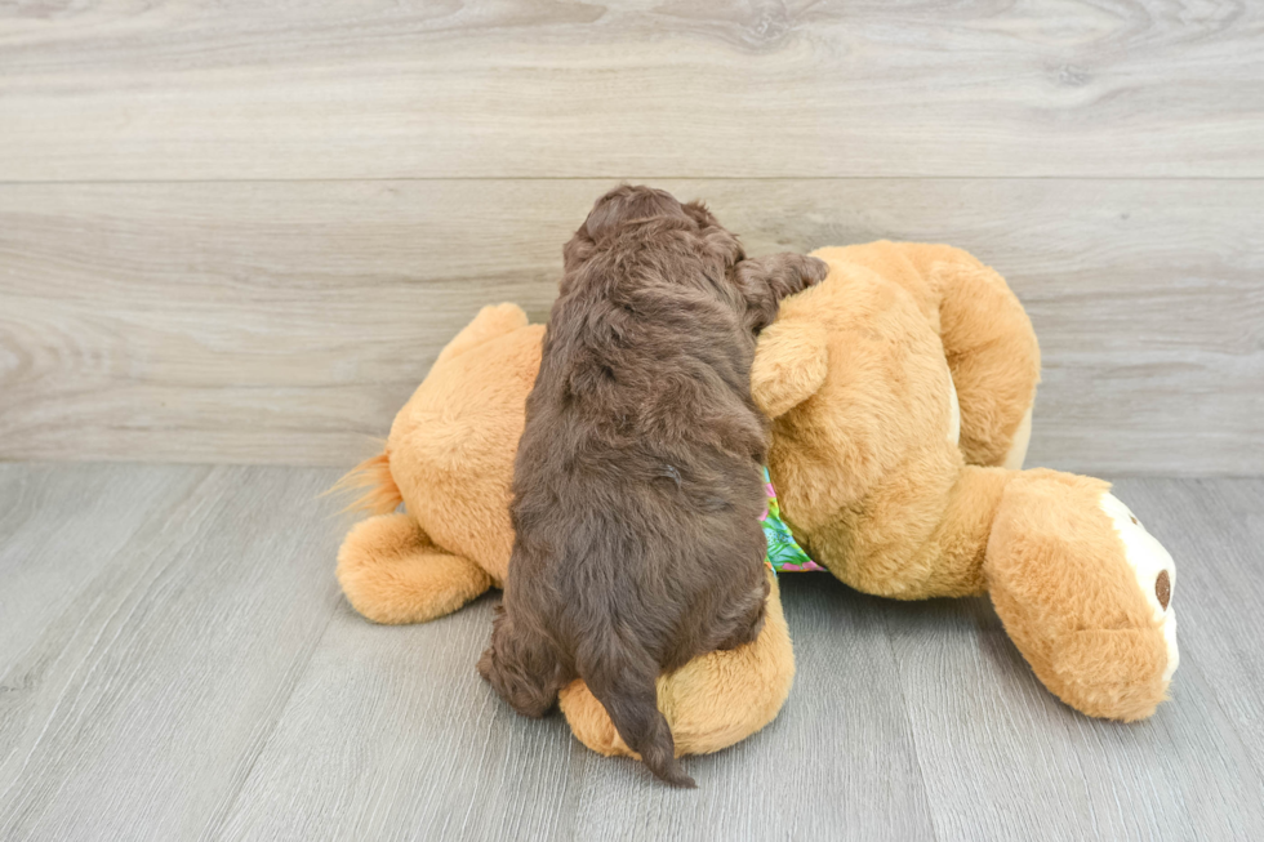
**What's the plush stuffed animal seen at (841, 481)'s width?
Options: 0.65 m | 0.24 m | 0.15 m | 0.40 m**
0.24 m

